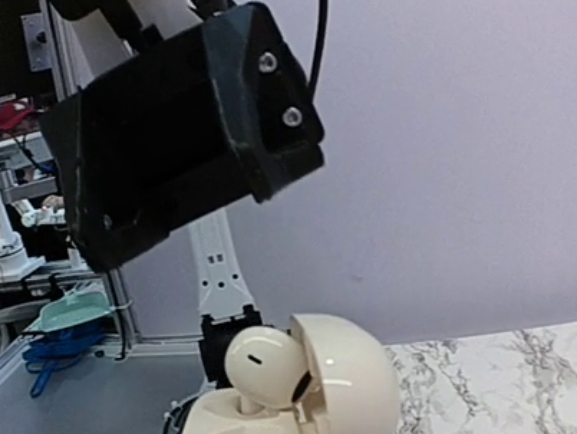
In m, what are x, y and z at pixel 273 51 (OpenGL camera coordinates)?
(-0.004, 0.057, -0.164)

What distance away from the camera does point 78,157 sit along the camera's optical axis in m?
0.132

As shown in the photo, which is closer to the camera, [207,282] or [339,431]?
[339,431]

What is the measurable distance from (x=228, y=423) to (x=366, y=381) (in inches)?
1.07

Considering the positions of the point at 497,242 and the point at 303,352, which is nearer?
the point at 303,352

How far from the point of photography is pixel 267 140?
6.55 inches

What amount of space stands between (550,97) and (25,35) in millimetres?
913

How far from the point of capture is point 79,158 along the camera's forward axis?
0.433ft

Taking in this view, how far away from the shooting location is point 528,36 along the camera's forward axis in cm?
63.5

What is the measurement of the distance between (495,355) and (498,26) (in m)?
0.462

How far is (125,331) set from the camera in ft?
2.655

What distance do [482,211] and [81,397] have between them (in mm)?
668

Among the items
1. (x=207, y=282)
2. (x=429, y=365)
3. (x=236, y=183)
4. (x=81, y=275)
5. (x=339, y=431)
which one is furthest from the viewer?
(x=81, y=275)

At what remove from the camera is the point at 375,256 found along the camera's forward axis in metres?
0.749

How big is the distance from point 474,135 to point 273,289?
390 mm

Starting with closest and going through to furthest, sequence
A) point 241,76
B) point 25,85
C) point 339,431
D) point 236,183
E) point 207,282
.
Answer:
point 339,431, point 241,76, point 236,183, point 207,282, point 25,85

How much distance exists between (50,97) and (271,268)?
1.735ft

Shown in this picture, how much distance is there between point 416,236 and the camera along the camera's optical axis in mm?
733

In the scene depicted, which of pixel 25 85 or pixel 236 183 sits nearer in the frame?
pixel 236 183

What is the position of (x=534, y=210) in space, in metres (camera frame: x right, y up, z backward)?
(0.381, 0.014, -0.703)

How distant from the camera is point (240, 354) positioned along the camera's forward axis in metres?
0.095

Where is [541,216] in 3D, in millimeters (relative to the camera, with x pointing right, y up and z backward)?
(395, 5, -704)

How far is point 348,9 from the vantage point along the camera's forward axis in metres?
0.651
